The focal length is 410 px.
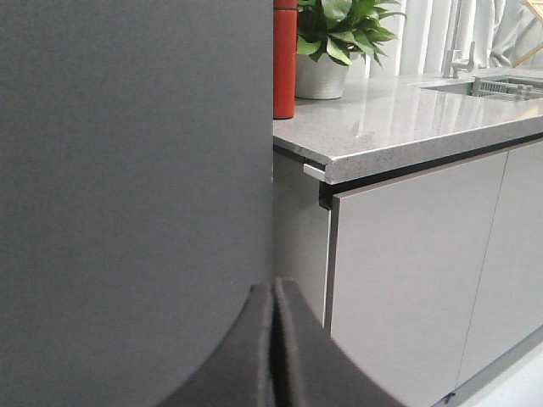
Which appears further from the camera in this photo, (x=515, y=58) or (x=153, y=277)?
(x=515, y=58)

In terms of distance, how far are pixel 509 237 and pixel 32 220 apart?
3.541 feet

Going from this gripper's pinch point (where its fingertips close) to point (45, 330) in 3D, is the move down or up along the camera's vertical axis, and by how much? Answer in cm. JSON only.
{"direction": "down", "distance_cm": 10.9}

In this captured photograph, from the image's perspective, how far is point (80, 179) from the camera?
0.402 metres

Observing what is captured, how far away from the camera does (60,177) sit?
38.9cm

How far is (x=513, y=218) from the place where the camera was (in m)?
1.052

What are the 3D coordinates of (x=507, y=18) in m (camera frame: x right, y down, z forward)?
(1.120, -0.850, 2.014)

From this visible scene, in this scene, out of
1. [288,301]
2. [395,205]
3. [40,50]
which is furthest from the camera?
[395,205]

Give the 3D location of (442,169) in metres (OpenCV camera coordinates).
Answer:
(0.325, -0.050, 0.811)

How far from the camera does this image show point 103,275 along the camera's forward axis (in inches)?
17.88

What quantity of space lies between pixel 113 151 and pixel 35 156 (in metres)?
0.068

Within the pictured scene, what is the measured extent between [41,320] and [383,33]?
3.310 ft

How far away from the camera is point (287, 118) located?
899mm

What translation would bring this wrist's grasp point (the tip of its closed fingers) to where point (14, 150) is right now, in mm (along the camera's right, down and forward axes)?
(-225, -70, 244)

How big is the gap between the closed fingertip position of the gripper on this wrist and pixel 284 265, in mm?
757

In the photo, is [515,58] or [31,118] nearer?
[31,118]

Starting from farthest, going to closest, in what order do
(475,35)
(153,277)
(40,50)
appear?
(475,35) → (153,277) → (40,50)

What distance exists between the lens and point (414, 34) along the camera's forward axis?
1611 mm

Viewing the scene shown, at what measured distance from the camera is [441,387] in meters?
1.145

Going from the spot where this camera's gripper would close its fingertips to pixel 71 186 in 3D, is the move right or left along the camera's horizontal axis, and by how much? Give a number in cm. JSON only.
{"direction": "left", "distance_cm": 19.4}

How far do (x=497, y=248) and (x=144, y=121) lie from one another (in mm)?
966

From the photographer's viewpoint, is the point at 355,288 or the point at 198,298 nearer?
the point at 198,298

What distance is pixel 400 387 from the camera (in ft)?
3.315

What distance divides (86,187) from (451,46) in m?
1.639

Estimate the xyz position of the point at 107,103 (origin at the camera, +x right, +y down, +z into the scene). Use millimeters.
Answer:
(-158, -86, 396)

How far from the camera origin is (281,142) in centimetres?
74.8

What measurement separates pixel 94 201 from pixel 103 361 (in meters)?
0.196
